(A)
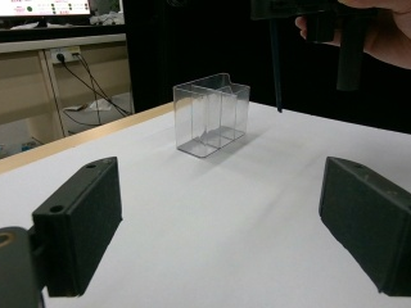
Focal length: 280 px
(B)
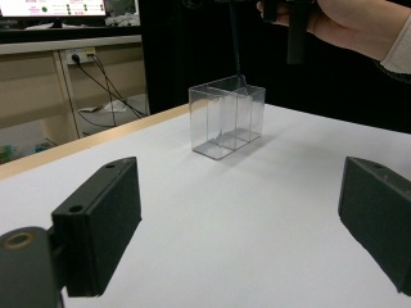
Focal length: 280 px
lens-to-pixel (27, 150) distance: 1789 mm
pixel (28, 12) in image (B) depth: 1571 mm
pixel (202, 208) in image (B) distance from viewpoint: 323 mm
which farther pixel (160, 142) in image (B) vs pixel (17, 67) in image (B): pixel (17, 67) in image (B)
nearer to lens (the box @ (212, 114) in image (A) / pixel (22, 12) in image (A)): the box @ (212, 114) in image (A)
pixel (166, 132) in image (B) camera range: 520 mm
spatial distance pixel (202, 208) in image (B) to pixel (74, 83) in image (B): 1508 mm
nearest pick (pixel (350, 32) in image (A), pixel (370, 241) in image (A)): pixel (370, 241) in image (A)
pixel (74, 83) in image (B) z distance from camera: 1571 mm
